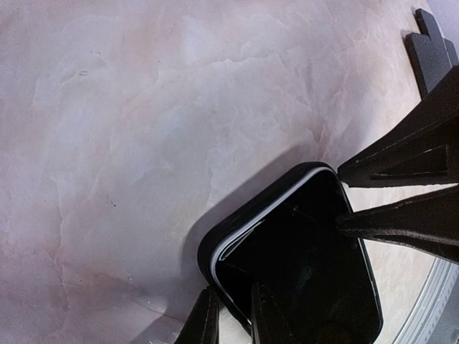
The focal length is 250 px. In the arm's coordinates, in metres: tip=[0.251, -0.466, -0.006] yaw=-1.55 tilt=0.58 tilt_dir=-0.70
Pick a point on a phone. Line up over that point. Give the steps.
Phone: at (281, 243)
Going straight down, the gripper lands at: (233, 297)
Error right in the image ≈ 0.014 m
Error up in the image ≈ 0.026 m
Image right, in the arm's axes = (cos(yaw), sin(yaw)) = (cos(-1.55), sin(-1.55)) = (0.021, -1.000)
Image up, in the arm's axes = (-sin(yaw), cos(yaw)) = (1.000, 0.021)
Move = error right · image right + error up · image up = 0.014 · (0.021, -1.000) + 0.026 · (1.000, 0.021) = (0.026, -0.013) m
New position = tip + move = (0.251, -0.466) + (0.026, -0.013) = (0.277, -0.479) m
Distance to move = √(0.026² + (-0.013)²) = 0.029 m
Lined up to begin with (within 0.02 m)? 0.029 ≥ 0.02, so no
